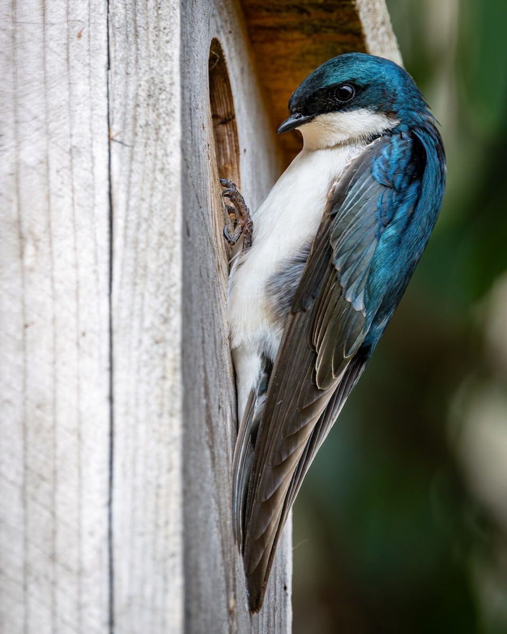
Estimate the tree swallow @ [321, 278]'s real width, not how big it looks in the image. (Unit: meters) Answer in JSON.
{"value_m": 0.043}

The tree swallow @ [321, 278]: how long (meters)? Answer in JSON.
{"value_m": 0.132}

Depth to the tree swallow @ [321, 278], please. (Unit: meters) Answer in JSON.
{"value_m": 0.269}

